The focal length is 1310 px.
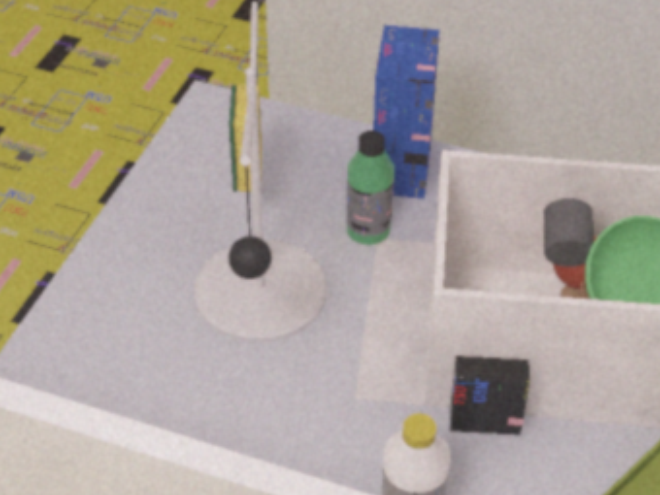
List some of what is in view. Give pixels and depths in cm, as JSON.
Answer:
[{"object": "box", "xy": [406, 103], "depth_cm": 145.1}, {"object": "bottle", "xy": [369, 191], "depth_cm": 143.9}, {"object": "ball", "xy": [249, 257], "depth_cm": 116.6}]

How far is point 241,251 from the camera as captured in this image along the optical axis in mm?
1168

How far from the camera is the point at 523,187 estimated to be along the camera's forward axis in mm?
1377

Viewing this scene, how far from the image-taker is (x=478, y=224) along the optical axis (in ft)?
4.667

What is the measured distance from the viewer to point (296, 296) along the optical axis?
1430 mm

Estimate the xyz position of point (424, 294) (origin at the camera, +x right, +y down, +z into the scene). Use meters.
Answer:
(0.104, 0.051, 1.451)

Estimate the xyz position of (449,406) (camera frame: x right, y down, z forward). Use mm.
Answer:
(122, 162, 1345)

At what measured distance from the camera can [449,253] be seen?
4.790ft

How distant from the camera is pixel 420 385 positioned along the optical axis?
4.475 ft

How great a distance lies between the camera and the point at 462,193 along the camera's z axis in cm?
139.1

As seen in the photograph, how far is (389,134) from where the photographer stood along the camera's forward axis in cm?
148.8
